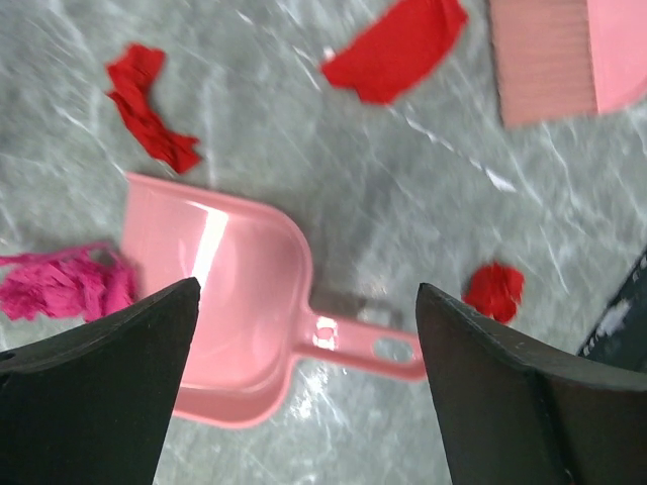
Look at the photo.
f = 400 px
The pink dustpan near (248, 257) lies ahead of the gripper tips, along the gripper axis, by 8 centimetres.
Counting only the direction the gripper points, the red paper near (398, 51) is ahead of the jaw tips by 17 centimetres.
The red paper near (398, 51) is positioned to the gripper's right.
